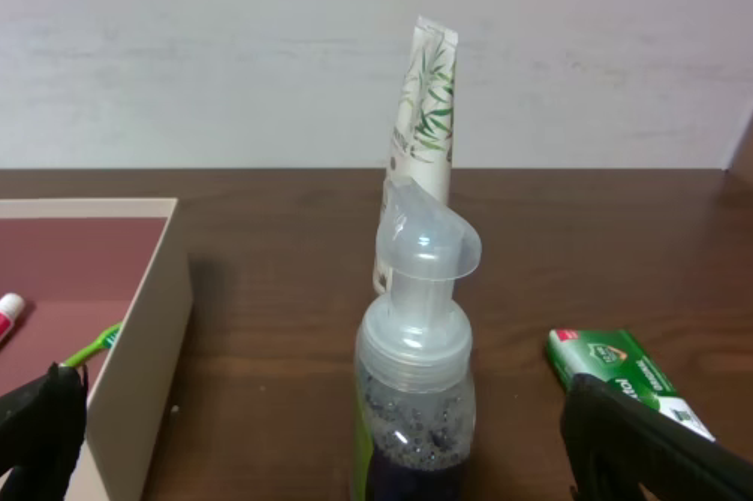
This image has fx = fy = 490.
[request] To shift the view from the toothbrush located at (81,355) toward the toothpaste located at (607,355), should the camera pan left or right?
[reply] right
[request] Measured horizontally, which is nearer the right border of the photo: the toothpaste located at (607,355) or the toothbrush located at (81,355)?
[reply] the toothpaste
